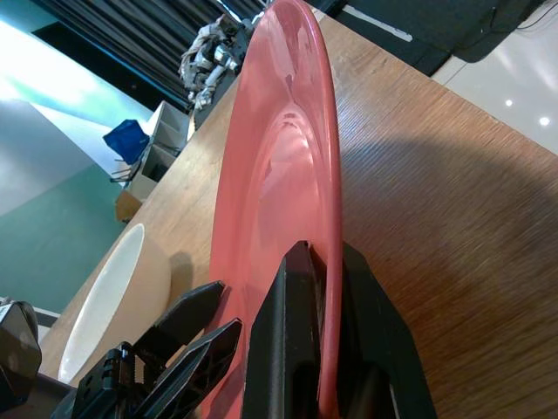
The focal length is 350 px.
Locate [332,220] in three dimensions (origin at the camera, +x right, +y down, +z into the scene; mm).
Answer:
(11, 3, 74)

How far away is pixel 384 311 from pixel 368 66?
0.636ft

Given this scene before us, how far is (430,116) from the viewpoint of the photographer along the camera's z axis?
0.163 metres

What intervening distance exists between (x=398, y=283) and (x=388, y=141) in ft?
0.244

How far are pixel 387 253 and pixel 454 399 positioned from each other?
57mm

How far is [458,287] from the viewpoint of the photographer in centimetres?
11.7

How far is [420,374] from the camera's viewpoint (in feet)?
0.201

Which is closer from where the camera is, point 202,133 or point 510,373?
point 510,373

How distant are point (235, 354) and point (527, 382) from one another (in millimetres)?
116

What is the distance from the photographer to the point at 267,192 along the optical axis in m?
0.180

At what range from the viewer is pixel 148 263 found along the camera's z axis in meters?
0.289

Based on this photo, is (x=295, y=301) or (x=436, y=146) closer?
(x=295, y=301)

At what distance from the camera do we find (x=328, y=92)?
0.082 meters

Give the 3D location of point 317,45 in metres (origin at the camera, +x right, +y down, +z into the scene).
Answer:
(0.010, -0.042, 0.094)

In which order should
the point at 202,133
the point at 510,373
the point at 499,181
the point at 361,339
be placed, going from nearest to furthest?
the point at 361,339
the point at 510,373
the point at 499,181
the point at 202,133

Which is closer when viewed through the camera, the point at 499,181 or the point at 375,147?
the point at 499,181

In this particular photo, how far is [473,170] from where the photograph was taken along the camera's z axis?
133 mm

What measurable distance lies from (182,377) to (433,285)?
109 mm

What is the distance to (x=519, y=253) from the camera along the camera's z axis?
10.8 centimetres

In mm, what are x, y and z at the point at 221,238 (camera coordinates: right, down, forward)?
(-39, 23, 239)

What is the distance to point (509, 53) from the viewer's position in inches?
37.18

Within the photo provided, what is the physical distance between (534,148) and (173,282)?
0.297 metres

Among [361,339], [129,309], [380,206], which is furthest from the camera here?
[129,309]
